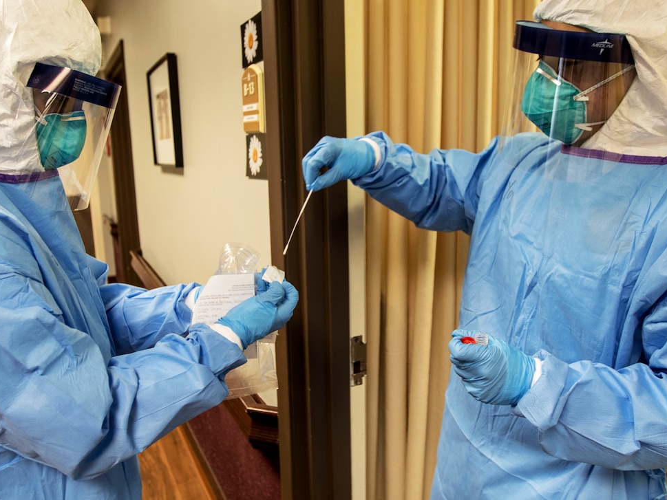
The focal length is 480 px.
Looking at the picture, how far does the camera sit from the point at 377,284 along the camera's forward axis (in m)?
1.21

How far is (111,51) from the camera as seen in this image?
3.47m

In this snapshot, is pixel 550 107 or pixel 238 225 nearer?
pixel 550 107

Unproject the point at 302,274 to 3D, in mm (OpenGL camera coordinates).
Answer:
(-71, -56, -1096)

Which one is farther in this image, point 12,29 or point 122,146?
point 122,146

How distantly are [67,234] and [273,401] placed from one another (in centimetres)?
88

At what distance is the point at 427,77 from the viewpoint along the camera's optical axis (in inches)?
44.3

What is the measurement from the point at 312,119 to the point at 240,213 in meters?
0.53

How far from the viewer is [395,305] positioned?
120 cm

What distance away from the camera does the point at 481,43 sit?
45.5 inches

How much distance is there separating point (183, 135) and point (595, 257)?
1.70 meters

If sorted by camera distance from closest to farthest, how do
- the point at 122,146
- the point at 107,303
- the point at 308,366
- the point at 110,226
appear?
1. the point at 107,303
2. the point at 308,366
3. the point at 122,146
4. the point at 110,226

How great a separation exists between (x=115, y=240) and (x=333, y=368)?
393 centimetres

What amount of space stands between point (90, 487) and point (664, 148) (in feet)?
3.34

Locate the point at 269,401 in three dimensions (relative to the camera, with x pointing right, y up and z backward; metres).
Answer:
(-0.20, -0.46, -1.47)

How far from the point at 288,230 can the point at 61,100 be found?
1.63ft

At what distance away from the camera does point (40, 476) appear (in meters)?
0.68

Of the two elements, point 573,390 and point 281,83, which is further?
point 281,83

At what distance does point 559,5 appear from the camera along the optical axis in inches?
32.1

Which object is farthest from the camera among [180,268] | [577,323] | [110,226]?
[110,226]

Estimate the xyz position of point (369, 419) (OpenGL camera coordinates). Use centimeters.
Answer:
(10, -45, -129)

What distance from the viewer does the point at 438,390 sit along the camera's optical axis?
1.31 metres

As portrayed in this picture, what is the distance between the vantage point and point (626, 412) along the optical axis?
72cm
